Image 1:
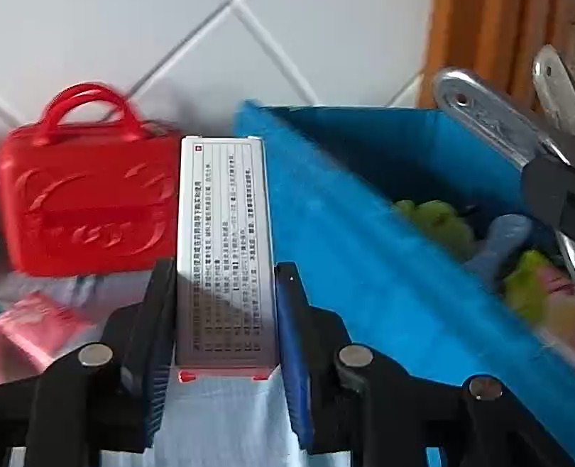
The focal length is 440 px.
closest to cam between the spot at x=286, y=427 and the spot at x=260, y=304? spot at x=260, y=304
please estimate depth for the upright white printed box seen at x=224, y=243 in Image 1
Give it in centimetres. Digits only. 11.7
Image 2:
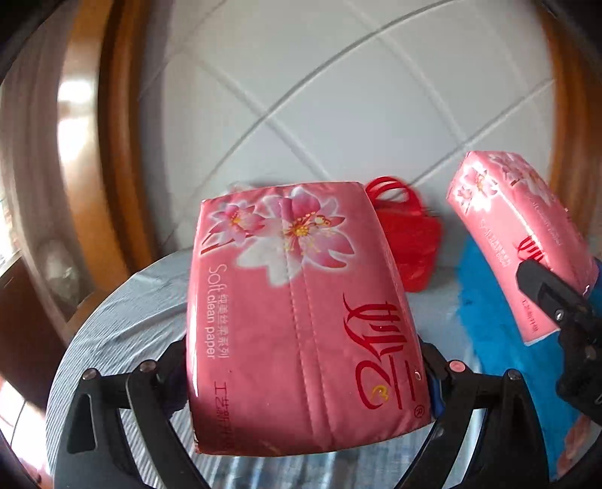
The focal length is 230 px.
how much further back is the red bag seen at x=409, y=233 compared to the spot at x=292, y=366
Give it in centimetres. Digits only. 42.8
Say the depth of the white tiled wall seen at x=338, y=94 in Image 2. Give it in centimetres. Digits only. 50.3
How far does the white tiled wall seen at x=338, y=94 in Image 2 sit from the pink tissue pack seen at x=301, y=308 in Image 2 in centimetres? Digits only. 62.1
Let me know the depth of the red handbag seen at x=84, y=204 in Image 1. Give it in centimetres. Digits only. 57.0
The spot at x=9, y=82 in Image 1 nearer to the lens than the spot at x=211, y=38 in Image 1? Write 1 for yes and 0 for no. 1
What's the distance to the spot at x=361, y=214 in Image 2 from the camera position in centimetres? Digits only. 10.7
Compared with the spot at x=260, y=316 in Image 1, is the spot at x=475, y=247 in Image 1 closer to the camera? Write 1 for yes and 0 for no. 0
